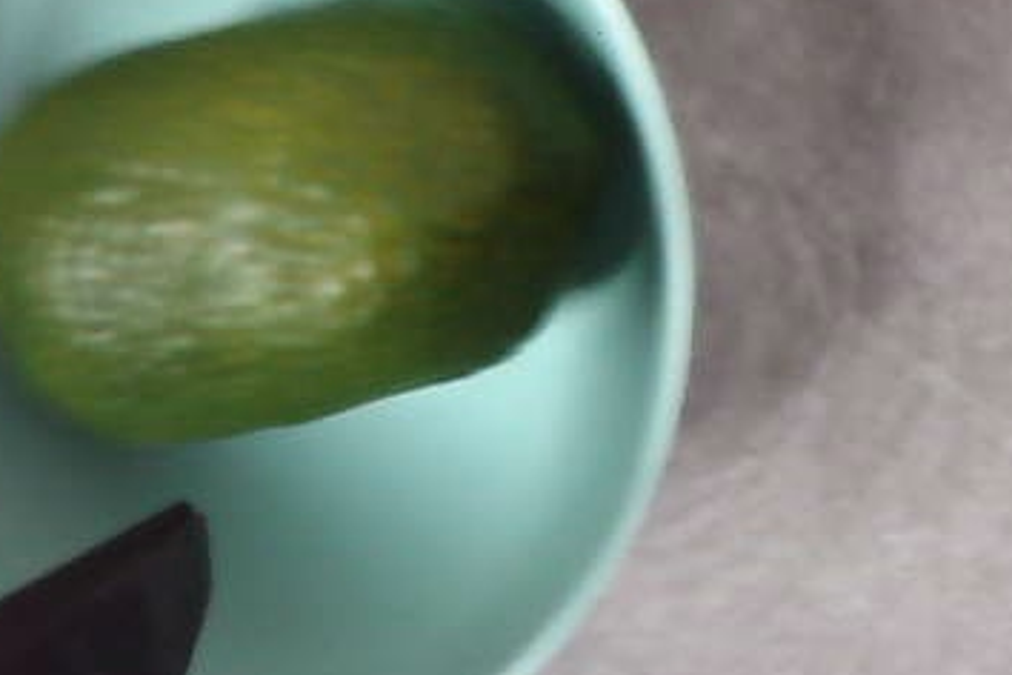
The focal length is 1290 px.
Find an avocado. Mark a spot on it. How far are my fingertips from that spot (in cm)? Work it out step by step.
Where the fingertips would meet: at (676, 542), depth: about 12.3 cm
Avocado: at (287, 253), depth: about 14.0 cm
Forward = object depth - fingertip depth = 14.0 - 12.3 = 1.7 cm
Right of the fingertips: about -4.2 cm
Down from the fingertips: about -2.7 cm
Straight-line distance = sqrt(forward^2 + right^2 + down^2) = sqrt(1.7^2 + (-4.2)^2 + (-2.7)^2) = 5.3 cm
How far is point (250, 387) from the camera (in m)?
0.15
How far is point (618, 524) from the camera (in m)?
0.14
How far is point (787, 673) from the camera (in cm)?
18.8
